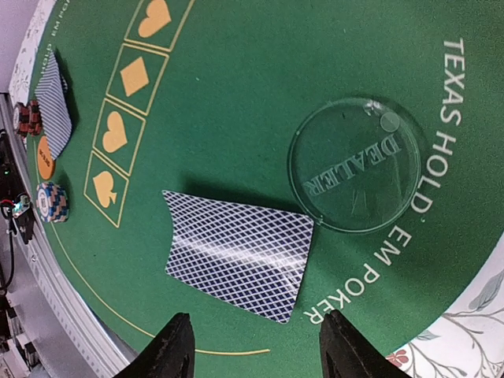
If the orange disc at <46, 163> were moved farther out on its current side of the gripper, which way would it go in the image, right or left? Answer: left
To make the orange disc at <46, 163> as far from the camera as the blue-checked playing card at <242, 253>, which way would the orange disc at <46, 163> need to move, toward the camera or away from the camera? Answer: toward the camera
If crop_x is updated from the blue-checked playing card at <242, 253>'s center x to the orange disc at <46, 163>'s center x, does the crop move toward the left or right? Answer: left
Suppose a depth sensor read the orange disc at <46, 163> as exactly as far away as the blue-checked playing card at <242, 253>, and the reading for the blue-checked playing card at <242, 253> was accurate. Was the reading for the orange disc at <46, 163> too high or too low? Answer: too low
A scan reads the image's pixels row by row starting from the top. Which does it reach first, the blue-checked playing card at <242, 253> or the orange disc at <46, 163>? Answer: the orange disc
